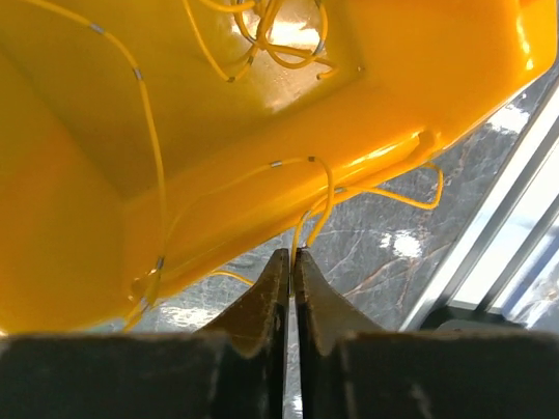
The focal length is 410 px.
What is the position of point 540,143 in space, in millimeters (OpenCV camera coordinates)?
(119, -30, 178)

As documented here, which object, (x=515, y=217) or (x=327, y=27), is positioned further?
(x=515, y=217)

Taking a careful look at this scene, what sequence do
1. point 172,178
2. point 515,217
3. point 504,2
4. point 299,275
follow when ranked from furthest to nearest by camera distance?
point 515,217, point 172,178, point 299,275, point 504,2

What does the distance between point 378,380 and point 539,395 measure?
0.012 meters

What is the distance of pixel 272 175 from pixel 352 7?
0.193 feet

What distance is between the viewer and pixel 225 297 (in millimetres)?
186

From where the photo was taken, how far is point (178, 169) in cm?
14.6

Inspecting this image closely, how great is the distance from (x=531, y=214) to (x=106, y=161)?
0.643 feet

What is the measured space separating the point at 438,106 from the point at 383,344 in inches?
3.47

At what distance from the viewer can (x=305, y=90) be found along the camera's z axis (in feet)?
0.463

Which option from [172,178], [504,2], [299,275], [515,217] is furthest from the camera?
[515,217]

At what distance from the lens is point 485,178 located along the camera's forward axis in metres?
0.182

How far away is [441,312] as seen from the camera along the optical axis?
219 millimetres

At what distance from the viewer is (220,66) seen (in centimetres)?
13.2

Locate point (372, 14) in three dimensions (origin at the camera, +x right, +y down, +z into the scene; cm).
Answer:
(2.7, -5.6, 11.5)

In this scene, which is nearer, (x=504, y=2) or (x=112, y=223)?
(x=504, y=2)

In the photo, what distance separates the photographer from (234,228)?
11.7 cm

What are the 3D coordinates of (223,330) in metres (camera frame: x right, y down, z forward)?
(-0.011, 0.024, 0.081)

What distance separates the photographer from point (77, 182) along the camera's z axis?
0.123 meters

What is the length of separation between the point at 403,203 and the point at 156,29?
12.1 cm

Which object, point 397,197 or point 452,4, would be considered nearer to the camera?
point 452,4

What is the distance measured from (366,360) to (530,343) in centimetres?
1.4

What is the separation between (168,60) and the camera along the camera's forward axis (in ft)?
0.420
